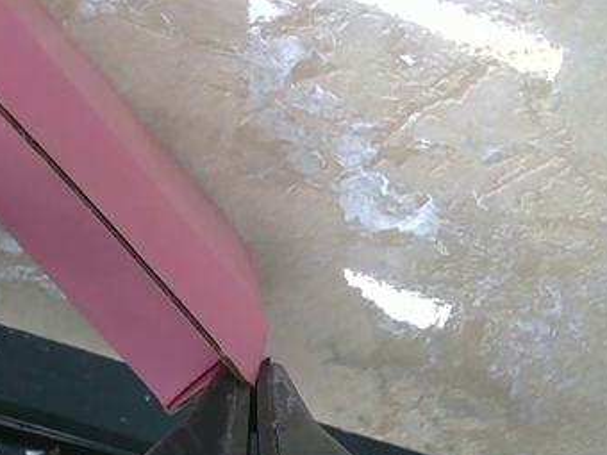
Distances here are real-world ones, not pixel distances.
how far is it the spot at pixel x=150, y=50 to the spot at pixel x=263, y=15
3.6 centimeters.
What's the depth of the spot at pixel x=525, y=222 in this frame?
23.7 centimeters.
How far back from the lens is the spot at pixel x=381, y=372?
24.4 centimeters.
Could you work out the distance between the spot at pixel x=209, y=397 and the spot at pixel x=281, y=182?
12.0 centimeters.
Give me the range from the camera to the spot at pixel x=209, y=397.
11.5 centimeters.
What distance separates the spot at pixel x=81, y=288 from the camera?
14.0 centimeters.
